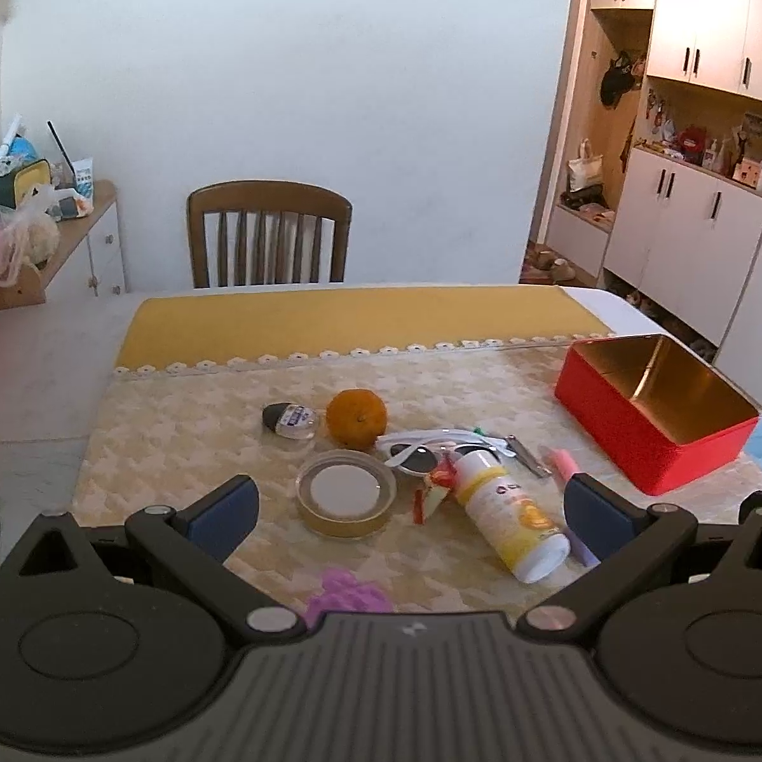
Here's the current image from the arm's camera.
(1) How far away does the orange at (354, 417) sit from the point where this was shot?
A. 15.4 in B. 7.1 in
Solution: A.
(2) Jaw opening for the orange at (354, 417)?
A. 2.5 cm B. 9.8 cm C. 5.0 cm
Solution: C.
